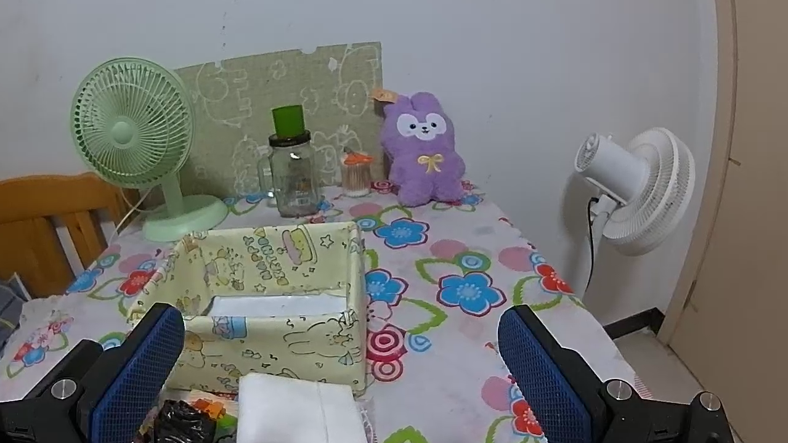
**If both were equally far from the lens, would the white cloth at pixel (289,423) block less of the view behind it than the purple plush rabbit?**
Yes

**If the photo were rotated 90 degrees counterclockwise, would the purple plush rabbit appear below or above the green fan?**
Above

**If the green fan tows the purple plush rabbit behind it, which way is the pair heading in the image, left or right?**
Left

